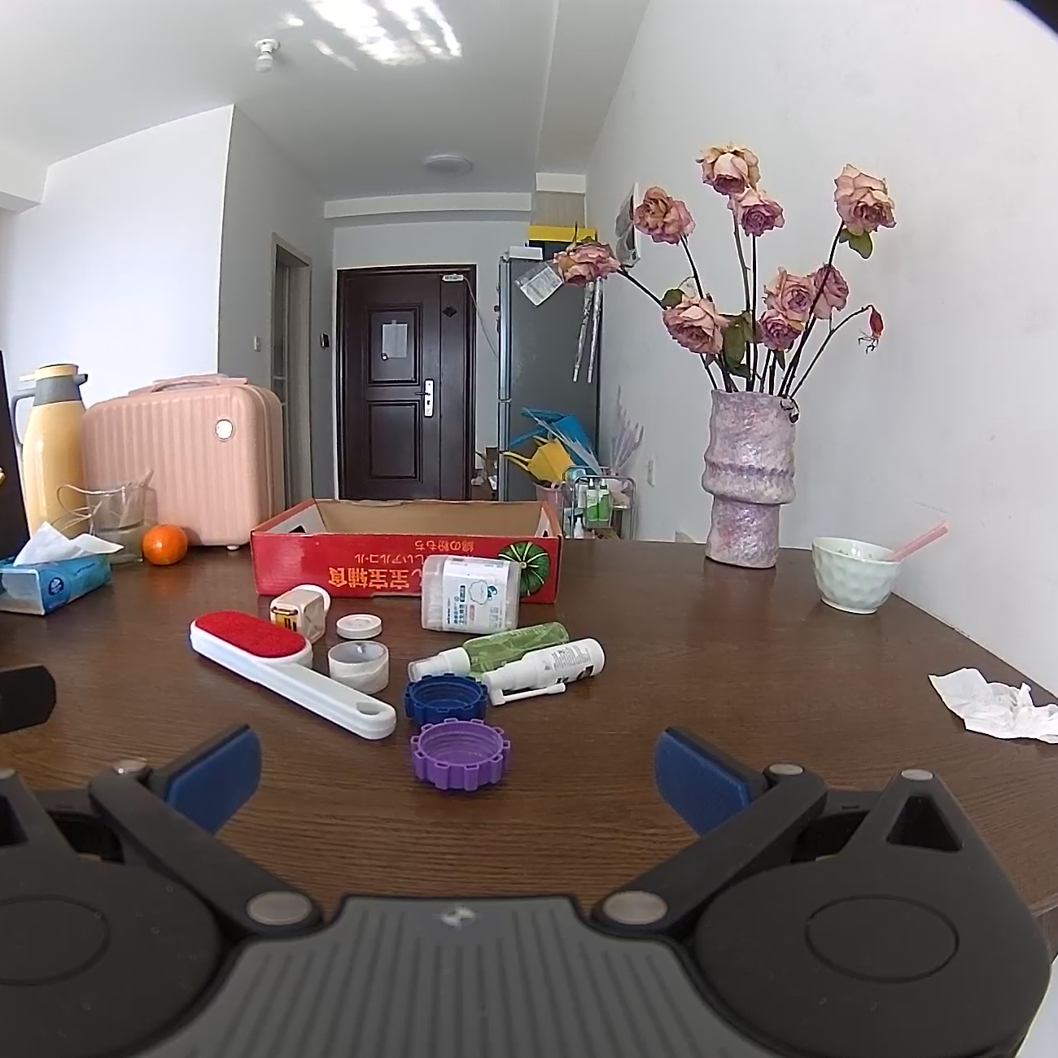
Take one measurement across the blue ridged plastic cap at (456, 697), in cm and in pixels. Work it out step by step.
Real span ≈ 5.5 cm
Edge pixels: (404, 703), (487, 694)
Span in pixels = √((487 - 404)² + (703 - 694)²) = 83 px
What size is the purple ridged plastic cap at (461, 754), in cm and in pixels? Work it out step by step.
Real span ≈ 5.2 cm
Edge pixels: (412, 752), (508, 756)
Span in pixels = √((508 - 412)² + (756 - 752)²) = 96 px
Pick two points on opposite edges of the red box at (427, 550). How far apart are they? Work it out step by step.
Real span ≈ 32.2 cm
Edge pixels: (250, 547), (560, 553)
Span in pixels = √((560 - 250)² + (553 - 547)²) = 310 px
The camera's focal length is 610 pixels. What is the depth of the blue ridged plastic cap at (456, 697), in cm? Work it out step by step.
Distance = focal length · real span / span in pixels = 610 · 5.5 / 83 = 40.4 cm
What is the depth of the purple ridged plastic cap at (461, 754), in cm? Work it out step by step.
Distance = focal length · real span / span in pixels = 610 · 5.2 / 96 = 33.0 cm
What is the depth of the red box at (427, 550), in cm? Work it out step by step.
Distance = focal length · real span / span in pixels = 610 · 32.2 / 310 = 63.4 cm
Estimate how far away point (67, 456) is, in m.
0.80
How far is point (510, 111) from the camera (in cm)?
263.4
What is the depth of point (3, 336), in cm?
269.8
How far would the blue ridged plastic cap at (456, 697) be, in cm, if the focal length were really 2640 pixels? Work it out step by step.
Distance = focal length · real span / span in pixels = 2640 · 5.5 / 83 = 174.9 cm
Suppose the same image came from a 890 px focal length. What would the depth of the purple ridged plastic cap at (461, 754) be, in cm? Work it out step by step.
Distance = focal length · real span / span in pixels = 890 · 5.2 / 96 = 48.2 cm
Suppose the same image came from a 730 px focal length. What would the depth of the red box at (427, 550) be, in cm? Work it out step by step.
Distance = focal length · real span / span in pixels = 730 · 32.2 / 310 = 75.8 cm
